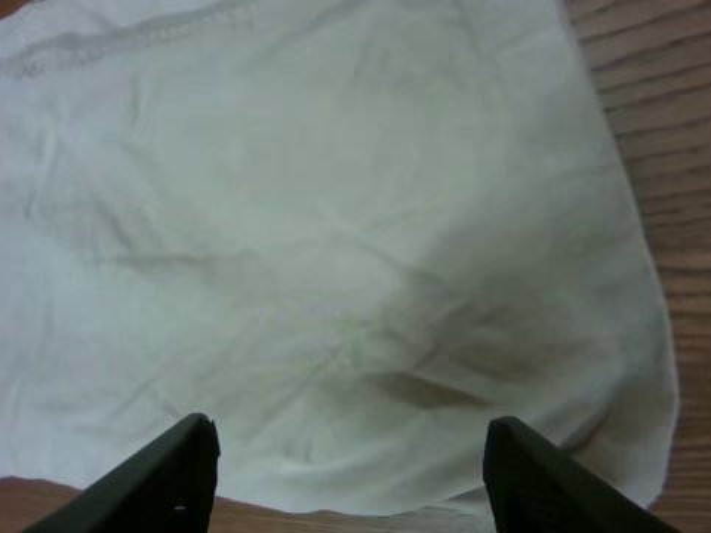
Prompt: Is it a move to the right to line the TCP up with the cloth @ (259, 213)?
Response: nope

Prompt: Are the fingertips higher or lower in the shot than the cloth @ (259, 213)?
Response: The fingertips are lower in the shot.

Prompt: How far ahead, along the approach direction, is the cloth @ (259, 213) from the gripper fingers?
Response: 16.1 cm along the approach axis.

